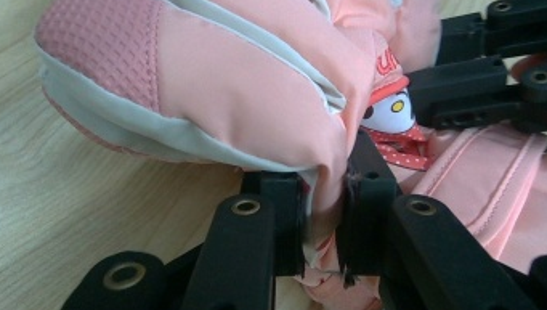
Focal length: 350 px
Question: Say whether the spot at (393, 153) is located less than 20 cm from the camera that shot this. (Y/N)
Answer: Y

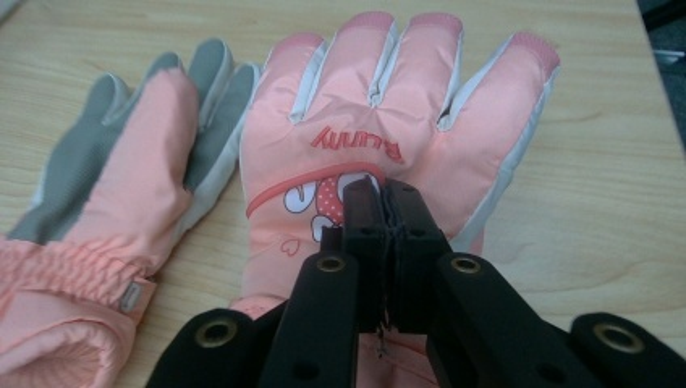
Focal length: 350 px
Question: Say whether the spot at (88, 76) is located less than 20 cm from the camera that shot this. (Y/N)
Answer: N

